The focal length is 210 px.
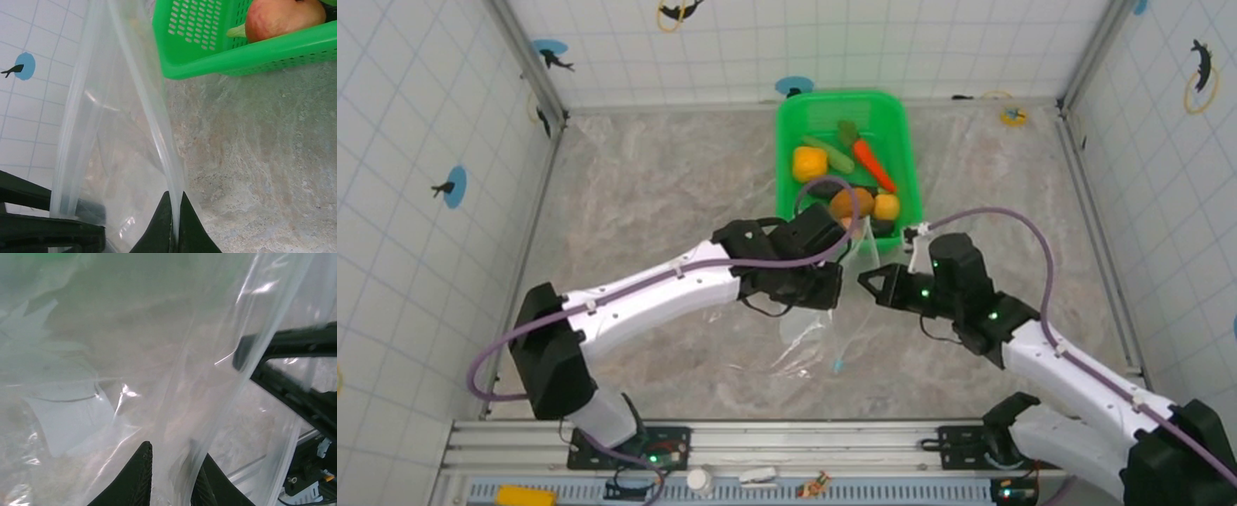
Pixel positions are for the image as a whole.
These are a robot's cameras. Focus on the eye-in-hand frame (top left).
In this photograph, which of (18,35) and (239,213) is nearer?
(239,213)

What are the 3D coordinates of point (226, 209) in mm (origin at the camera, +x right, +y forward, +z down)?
(63, 231, 93)

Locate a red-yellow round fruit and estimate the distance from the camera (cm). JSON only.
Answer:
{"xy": [284, 18], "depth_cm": 14.7}

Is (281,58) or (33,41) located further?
(33,41)

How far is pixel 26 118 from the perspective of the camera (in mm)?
627

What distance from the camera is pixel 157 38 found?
23.3 cm

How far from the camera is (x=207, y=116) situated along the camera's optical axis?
27.9 cm

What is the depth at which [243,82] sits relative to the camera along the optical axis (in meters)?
0.246

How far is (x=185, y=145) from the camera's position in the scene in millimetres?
299

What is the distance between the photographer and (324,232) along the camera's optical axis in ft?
0.532

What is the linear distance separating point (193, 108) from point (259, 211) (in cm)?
15.8

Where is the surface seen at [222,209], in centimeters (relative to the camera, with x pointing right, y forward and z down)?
(6.0, 23.5, 9.4)

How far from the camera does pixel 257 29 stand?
0.163 metres

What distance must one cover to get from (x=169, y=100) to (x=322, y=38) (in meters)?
0.260

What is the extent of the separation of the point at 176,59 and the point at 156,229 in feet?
0.647

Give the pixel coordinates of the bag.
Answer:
(116,158)

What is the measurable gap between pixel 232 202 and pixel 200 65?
0.502 ft

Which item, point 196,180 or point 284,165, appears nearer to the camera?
point 284,165

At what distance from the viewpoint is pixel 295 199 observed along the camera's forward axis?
18.1cm
